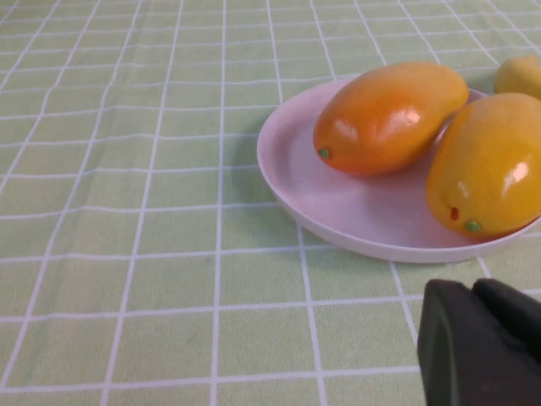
Input: With x increasing toward the image's left edge, which of the banana or the mango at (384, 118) has the larger x?
Output: the mango
Input: Before grasping, the arm should get the pink plate at (378, 217) into the image centre. Should the camera yaw left or right?
Output: right
Input: To set a sponge in the same half of the image as the banana, should the robot put it in the right or left half?
Output: right
Input: If you were moving the mango instead, would you move it left or right, as the camera sees it, to put it dead centre?
Output: left
